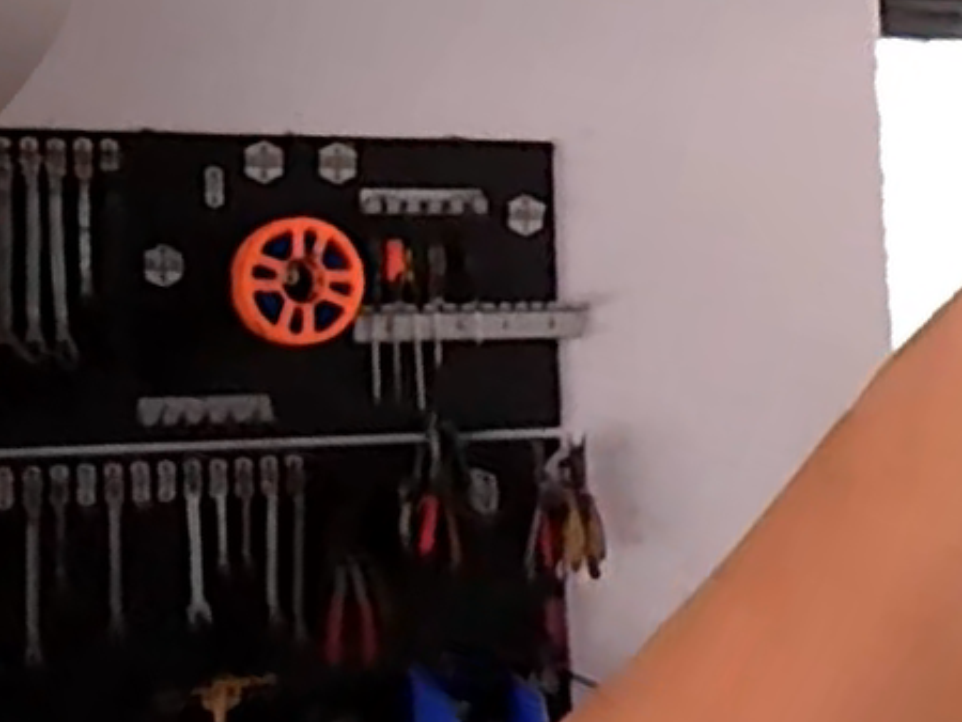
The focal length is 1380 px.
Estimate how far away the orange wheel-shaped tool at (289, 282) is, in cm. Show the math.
Edges: (229, 281), (366, 281)
Physical span across the view ≈ 18.8 cm
Span in pixels = 366 - 229 = 137 px
Depth = focal length × physical span / span in pixels = 1380 × 18.8 / 137 = 189.4 cm
